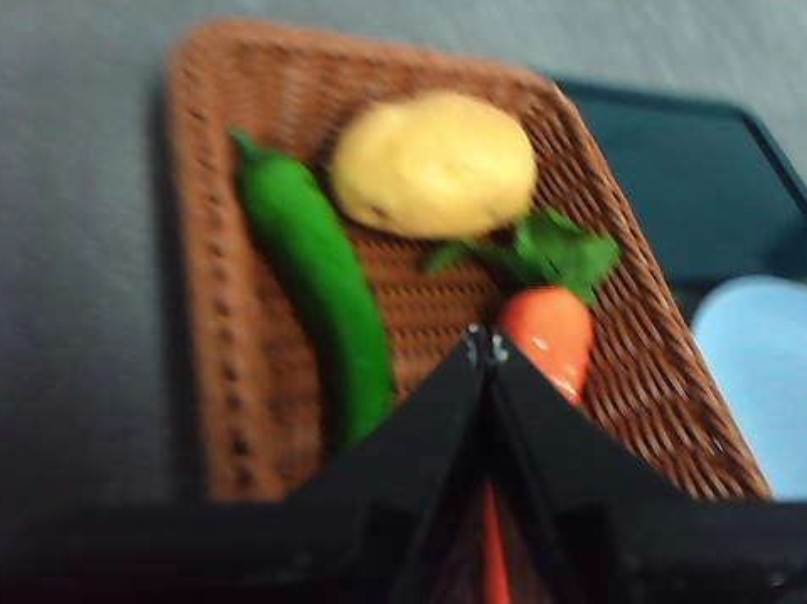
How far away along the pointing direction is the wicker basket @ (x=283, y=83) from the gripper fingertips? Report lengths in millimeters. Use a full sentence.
In the pointing direction, the distance still to close between the jaws and the wicker basket @ (x=283, y=83) is 223mm.
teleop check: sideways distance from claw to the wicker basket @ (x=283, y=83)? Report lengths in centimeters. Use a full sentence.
The left/right gap between the gripper fingers and the wicker basket @ (x=283, y=83) measures 8.8cm to the left.
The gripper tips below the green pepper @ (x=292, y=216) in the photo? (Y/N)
Y.
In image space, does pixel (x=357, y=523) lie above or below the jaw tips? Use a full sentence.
Pixel (x=357, y=523) appears below the jaw tips in the image.
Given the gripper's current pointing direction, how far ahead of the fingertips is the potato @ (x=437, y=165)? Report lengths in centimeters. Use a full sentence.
Ignoring sideways offset, the potato @ (x=437, y=165) is ahead of the fingertips along the tool axis by 18.9cm.
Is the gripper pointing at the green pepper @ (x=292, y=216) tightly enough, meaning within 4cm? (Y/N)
N.
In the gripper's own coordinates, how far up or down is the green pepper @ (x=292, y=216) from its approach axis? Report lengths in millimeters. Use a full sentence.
The up/down offset of the green pepper @ (x=292, y=216) from the tool axis, in the gripper's own frame, is 36mm down.
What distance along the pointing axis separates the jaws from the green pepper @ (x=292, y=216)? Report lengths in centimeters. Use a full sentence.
The forward distance from the fingertips along the gripper's axis to the green pepper @ (x=292, y=216) is 16.6cm.
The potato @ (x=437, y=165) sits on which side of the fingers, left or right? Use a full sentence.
In this image, the potato @ (x=437, y=165) sits on the gripper's left.
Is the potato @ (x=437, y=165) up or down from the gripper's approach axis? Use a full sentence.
In the gripper's own frame, the vertical direction toward the potato @ (x=437, y=165) is down.
